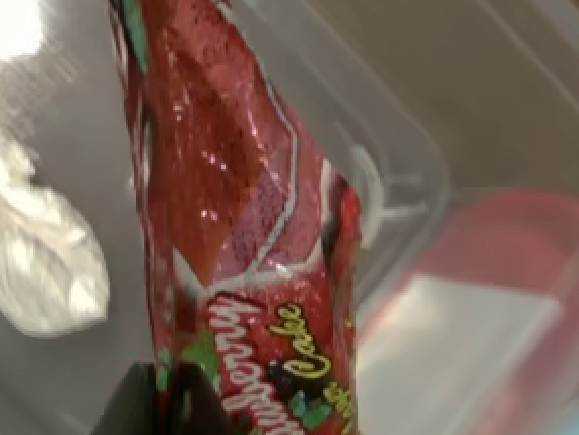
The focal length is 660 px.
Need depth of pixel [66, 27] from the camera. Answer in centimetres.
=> 22.7 cm
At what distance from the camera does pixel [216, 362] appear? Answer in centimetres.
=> 10.1 cm
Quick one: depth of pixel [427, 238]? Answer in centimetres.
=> 26.0 cm
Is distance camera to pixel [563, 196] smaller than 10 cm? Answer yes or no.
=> No
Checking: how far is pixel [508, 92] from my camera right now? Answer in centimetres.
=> 20.7 cm
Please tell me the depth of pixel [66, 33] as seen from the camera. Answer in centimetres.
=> 22.7 cm
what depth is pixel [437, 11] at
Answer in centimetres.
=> 20.2 cm
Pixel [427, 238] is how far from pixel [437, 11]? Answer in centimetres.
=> 9.1 cm
